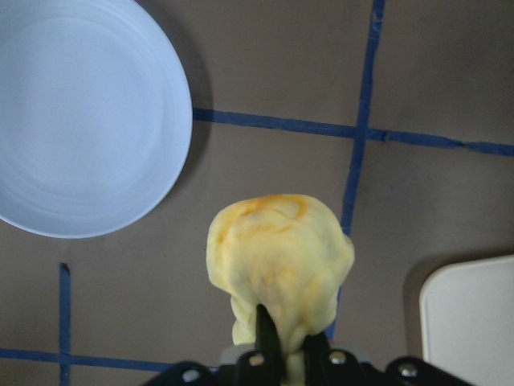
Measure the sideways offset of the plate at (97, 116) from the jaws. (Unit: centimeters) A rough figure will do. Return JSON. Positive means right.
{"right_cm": -14}

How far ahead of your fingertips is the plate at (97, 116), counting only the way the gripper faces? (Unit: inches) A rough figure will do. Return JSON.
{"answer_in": 6}

